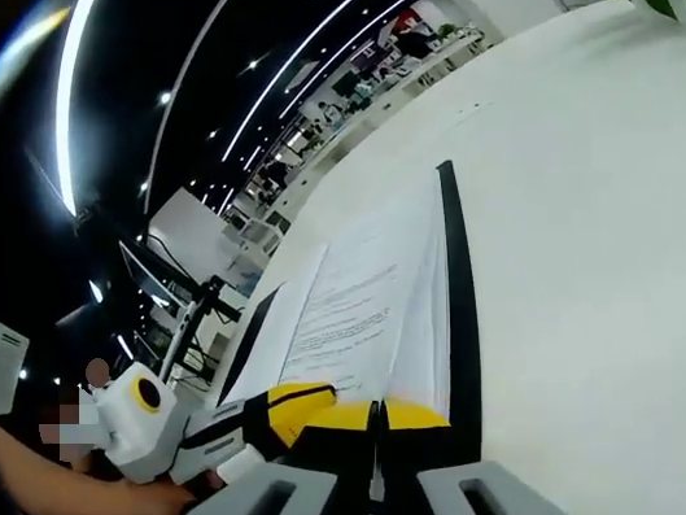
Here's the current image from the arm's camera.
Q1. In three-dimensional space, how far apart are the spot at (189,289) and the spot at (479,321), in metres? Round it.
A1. 0.73 meters

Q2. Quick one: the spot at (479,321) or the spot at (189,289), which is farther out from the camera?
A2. I think the spot at (189,289).

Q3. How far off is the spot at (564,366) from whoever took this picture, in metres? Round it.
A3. It's roughly 0.08 meters from the lens.

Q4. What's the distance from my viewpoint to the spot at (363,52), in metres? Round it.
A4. Its depth is about 3.93 meters.

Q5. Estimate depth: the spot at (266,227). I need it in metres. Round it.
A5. Roughly 3.28 meters from the viewpoint.

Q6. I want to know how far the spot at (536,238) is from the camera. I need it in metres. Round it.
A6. It's about 0.13 meters away.

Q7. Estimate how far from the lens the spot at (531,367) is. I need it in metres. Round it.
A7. About 0.09 meters.

